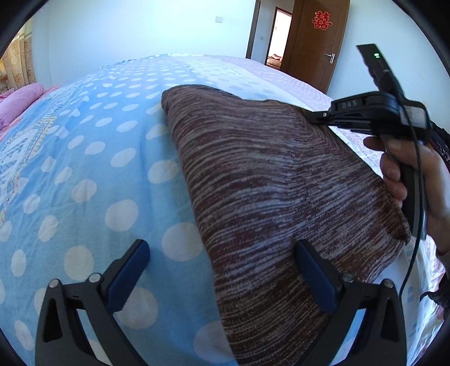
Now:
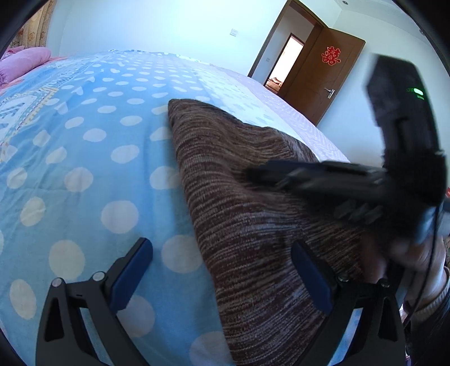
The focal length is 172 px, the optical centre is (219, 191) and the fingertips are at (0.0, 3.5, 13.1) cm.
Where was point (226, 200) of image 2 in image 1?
[222, 176]
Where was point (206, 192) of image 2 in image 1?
[201, 169]
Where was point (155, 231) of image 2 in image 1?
[155, 223]
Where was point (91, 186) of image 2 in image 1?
[95, 193]
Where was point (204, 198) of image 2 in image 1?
[200, 176]
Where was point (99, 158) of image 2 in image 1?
[100, 168]
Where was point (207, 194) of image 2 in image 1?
[202, 172]
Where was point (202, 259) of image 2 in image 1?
[202, 243]
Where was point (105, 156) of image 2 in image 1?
[106, 164]
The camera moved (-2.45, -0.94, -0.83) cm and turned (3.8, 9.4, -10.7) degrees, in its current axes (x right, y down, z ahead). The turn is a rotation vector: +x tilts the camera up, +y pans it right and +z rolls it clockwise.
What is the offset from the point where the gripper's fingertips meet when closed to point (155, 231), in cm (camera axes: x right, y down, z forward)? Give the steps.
Match in image 1: (155, 223)
Lens distortion: small
Corrected for the turn = (155, 223) rotated by (-3.8, -9.4, 10.7) degrees = (113, 222)
Shift in x = 113 - 155 = -42 px
Pixels from centre = 113 - 219 = -106 px
Depth = (focal length × move right - pixels from centre × move ahead) / shift = (172 × (-2.45) - (-106) × (-0.83)) / (-42) = (-421.4 - 87.98) / (-42) = -509.38 / (-42) = 12.1 cm
Right of the camera ≈ -4.9 cm
Down from the camera ≈ 3.0 cm
Offset = (right, down, depth) - fingertips = (-4.9, 3.0, 12.1) - (0.0, 3.5, 13.1) = (-4.9, -0.5, -1.0) cm
Would the fingertips close on that exact spot? maybe
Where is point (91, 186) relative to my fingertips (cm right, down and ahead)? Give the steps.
Match in image 1: (95, 193)
Lens distortion: large, but it mostly cancels out here
Corrected for the turn = (95, 193) rotated by (-3.8, -9.4, 10.7) degrees = (47, 176)
Shift in x = 47 - 91 = -44 px
Pixels from centre = 47 - 219 = -172 px
Depth = (focal length × move right - pixels from centre × move ahead) / shift = (172 × (-2.45) - (-172) × (-0.83)) / (-44) = (-421.4 - 142.76) / (-44) = -564.16 / (-44) = 12.8 cm
Right of the camera ≈ -11.9 cm
Down from the camera ≈ -0.5 cm
Offset = (right, down, depth) - fingertips = (-11.9, -0.5, 12.8) - (0.0, 3.5, 13.1) = (-11.9, -4.0, -0.3) cm
Would the fingertips close on that exact spot? no
